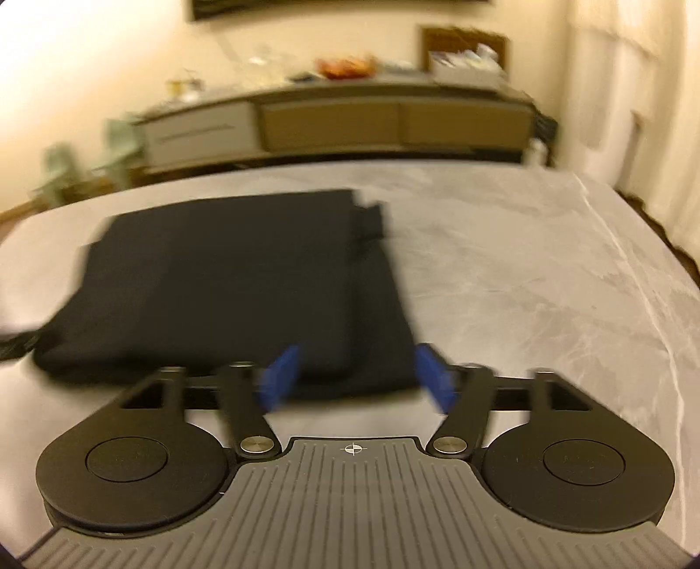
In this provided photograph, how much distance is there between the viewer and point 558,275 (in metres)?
0.273

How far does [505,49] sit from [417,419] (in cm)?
166.9

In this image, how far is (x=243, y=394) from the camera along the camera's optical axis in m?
0.077

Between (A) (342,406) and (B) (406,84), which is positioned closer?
(A) (342,406)

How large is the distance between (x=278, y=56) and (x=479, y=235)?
132.2cm

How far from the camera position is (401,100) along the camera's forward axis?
43.92 inches

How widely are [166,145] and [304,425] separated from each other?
1602 millimetres

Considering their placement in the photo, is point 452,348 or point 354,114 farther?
point 354,114

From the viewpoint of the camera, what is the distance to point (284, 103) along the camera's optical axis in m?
1.164

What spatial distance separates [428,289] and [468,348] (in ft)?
0.212

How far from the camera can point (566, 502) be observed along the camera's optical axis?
1.57 inches

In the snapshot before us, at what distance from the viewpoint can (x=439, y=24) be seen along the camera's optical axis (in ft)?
3.737

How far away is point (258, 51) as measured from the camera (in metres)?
1.258

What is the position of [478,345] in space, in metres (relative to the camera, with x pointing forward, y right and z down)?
(0.217, 0.086, 0.045)

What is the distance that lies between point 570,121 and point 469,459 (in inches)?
68.21

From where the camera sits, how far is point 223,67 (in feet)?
4.252

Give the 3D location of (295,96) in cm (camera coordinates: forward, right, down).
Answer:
(115.0, -25.2, -75.2)

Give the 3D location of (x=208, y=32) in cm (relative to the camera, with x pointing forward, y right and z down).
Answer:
(115.6, -75.3, -127.1)

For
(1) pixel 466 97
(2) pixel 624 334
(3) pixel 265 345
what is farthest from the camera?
(1) pixel 466 97

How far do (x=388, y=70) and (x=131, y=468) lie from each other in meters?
1.647

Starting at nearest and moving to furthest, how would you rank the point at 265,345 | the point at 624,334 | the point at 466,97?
the point at 265,345
the point at 624,334
the point at 466,97

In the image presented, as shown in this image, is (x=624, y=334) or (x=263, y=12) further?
(x=263, y=12)

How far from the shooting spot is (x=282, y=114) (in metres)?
1.174
